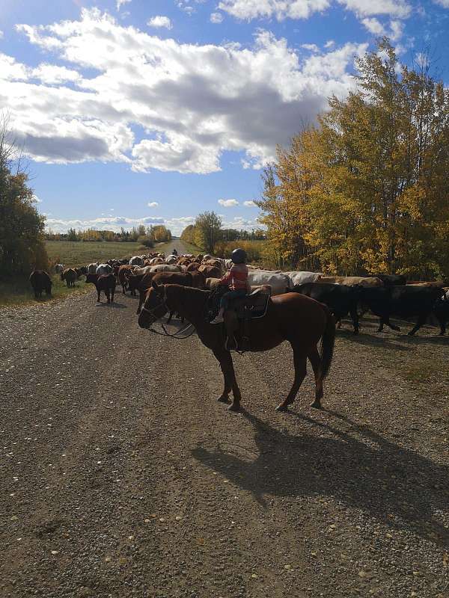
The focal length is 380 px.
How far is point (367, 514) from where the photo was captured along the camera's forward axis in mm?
3883

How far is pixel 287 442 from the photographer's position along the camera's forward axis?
5.41 m

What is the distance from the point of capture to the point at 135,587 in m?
2.97

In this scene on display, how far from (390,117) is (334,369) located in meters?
12.9

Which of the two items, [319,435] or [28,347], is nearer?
[319,435]

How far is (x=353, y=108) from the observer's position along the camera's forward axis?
19.4m

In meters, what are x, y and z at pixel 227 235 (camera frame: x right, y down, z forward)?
(0.48, -11.66, 69.44)

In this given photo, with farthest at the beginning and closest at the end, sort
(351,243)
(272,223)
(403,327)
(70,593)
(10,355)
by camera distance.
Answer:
(272,223)
(351,243)
(403,327)
(10,355)
(70,593)

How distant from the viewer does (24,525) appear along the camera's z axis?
3.65 metres

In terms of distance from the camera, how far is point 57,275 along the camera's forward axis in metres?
33.5

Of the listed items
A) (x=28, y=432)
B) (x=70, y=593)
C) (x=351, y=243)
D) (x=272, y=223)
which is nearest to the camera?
(x=70, y=593)

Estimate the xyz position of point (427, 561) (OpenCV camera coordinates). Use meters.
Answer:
(1.77, 2.29, 3.27)

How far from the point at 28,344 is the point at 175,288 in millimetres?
6438

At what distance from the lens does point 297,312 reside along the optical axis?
6516 mm

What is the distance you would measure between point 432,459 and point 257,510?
2.62 metres

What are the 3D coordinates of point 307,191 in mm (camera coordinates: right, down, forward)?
(5007, -6503, 22812)

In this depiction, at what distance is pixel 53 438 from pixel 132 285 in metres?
17.1

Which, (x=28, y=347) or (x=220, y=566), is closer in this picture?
(x=220, y=566)

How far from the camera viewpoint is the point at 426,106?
1553 centimetres

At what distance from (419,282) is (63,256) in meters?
58.4

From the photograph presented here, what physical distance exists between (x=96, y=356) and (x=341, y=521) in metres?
7.45

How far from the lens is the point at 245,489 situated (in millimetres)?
4293

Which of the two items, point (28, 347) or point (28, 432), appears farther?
point (28, 347)
